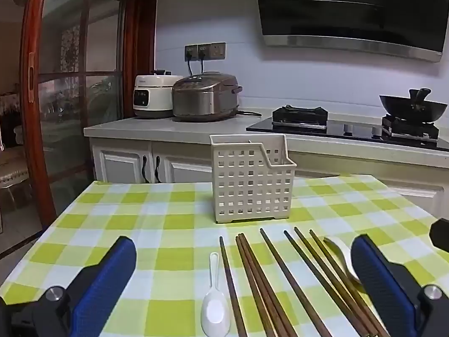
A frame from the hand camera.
Query: Edge to edge, how wide is the white basket?
Result: About 0.144 m
Query: What's the 3D distance the white spoon at (x=215, y=319) to the white basket at (x=252, y=168)?
Result: About 0.262 m
Query: How far off is the white spoon at (x=215, y=319) from whoever took this picture?
Result: About 0.237 m
Query: Camera distance of the white basket?
Result: About 0.443 m
